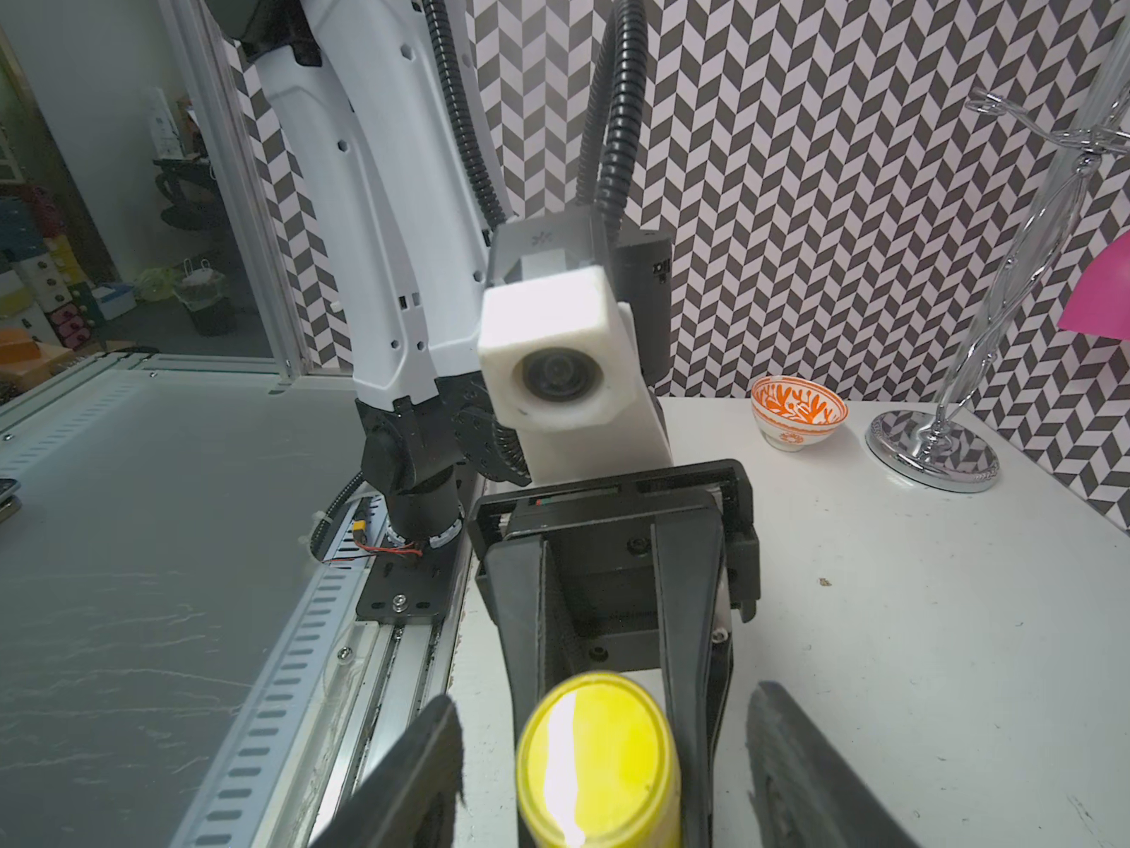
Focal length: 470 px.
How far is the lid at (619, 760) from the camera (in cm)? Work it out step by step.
True span ≈ 3.1 cm
Edges: (517, 760), (678, 760)
Span in the image = 678 - 517 = 161 px
Depth = focal length · true span / span in the image = 470 · 3.1 / 161 = 9.0 cm
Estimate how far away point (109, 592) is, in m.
0.381
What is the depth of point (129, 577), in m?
0.394
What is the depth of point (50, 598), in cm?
37.4
